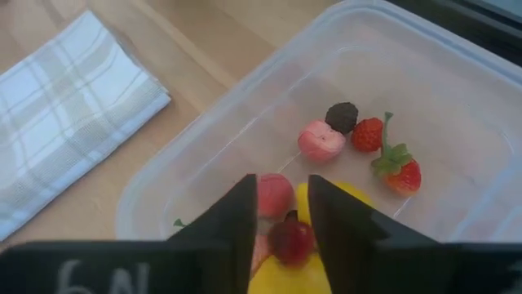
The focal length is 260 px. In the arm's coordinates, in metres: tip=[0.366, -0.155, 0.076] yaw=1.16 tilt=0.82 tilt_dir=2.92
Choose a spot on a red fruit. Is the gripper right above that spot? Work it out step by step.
Red fruit: at (290, 235)
Spot straight below the gripper: (296, 214)
Gap right in the image ≈ -0.003 m
Gap up in the image ≈ -0.013 m
Image right, in the arm's axes = (cos(yaw), sin(yaw)) = (cos(1.16), sin(1.16)) = (0.399, 0.917)
Image up, in the arm's axes = (-sin(yaw), cos(yaw)) = (-0.917, 0.399)
Move = gap right × image right + gap up × image up = -0.003 × (0.399, 0.917) + (-0.013) × (-0.917, 0.399) = (0.011, -0.008) m
Target = tip + move = (0.366, -0.155) + (0.011, -0.008) = (0.377, -0.163) m
Distance to move = √(0.011² + (-0.008)²) = 0.014 m
Lined up (within 0.02 m)? 0.014 < 0.02, so yes
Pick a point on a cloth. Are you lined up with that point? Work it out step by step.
Cloth: at (80, 97)
Spot straight below the gripper: (296, 214)
Gap right in the image ≈ -0.190 m
Gap up in the image ≈ 0.111 m
Image right, in the arm's axes = (cos(yaw), sin(yaw)) = (cos(1.16), sin(1.16)) = (0.399, 0.917)
Image up, in the arm's axes = (-sin(yaw), cos(yaw)) = (-0.917, 0.399)
Move = gap right × image right + gap up × image up = -0.190 × (0.399, 0.917) + 0.111 × (-0.917, 0.399) = (-0.178, -0.130) m
Target = tip + move = (0.366, -0.155) + (-0.178, -0.130) = (0.188, -0.285) m
Distance to move = √((-0.178)² + (-0.130)²) = 0.220 m
Lined up (within 0.02 m)? 0.220 ≥ 0.02, so no
